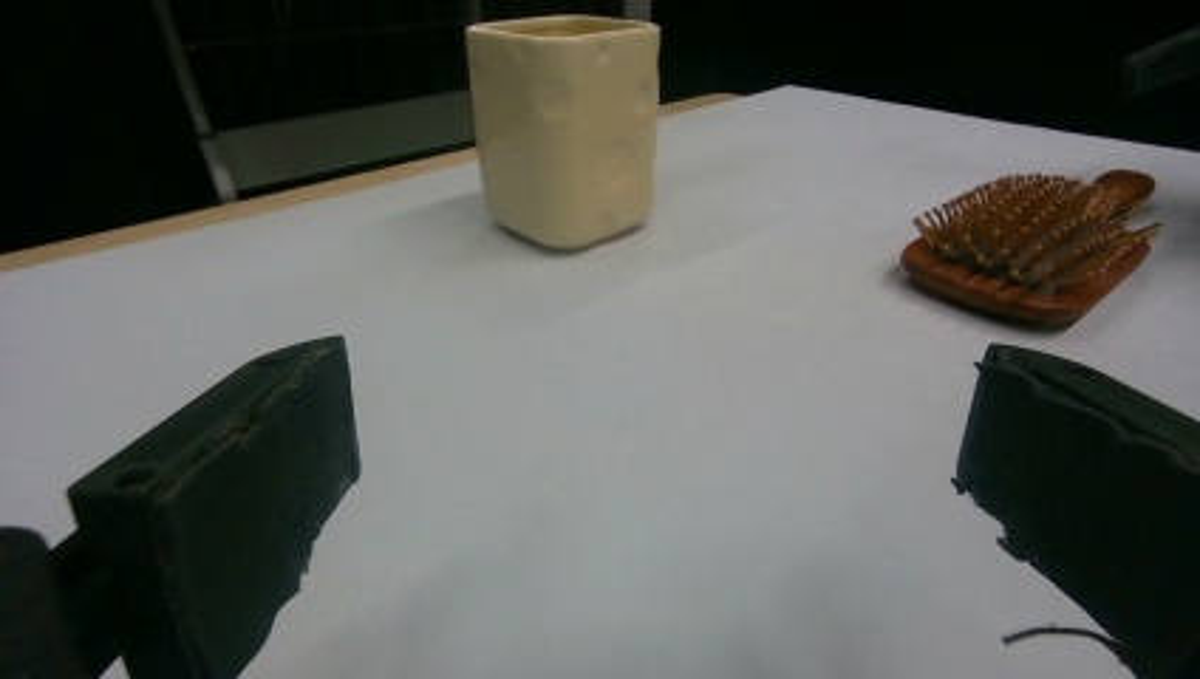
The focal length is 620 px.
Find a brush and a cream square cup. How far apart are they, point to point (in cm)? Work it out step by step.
Brush: at (1034, 241), depth ≈ 28.4 cm
Cream square cup: at (567, 128), depth ≈ 30.1 cm
Difference in the image plane ≈ 22.7 cm
Depth difference = 30.1 - 28.4 = 1.7 cm
Total distance = sqrt(difference in the image plane^2 + depth difference^2) = sqrt(22.7^2 + 1.7^2) = 22.8 cm
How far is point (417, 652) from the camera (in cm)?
15.2
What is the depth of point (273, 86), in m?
1.516
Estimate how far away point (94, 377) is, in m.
0.248
